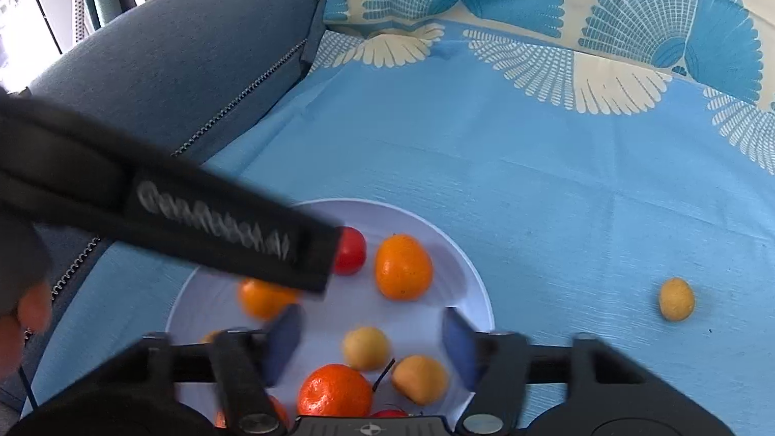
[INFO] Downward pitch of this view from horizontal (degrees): 50
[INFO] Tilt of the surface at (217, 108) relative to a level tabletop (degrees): 83
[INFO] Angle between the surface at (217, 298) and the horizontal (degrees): 22
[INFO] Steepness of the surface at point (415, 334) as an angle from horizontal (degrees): 5
